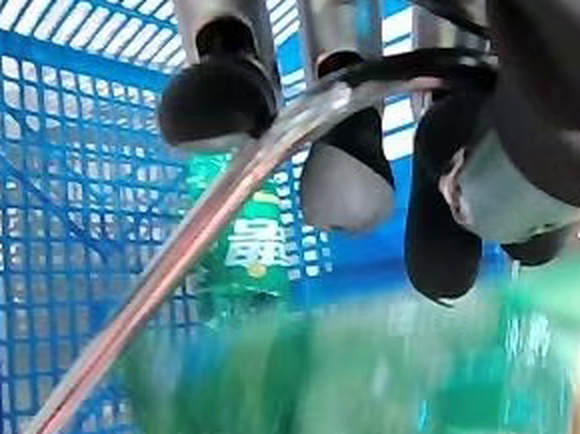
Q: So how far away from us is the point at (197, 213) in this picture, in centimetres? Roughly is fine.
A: Somewhere near 12 cm.
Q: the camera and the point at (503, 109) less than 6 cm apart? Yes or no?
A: no
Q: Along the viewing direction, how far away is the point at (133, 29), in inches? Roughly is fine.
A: Maybe 16 in.
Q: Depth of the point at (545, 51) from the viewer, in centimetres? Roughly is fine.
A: 6 cm from the camera.
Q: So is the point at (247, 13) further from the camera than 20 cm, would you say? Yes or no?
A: no
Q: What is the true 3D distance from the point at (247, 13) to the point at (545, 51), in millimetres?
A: ~74 mm
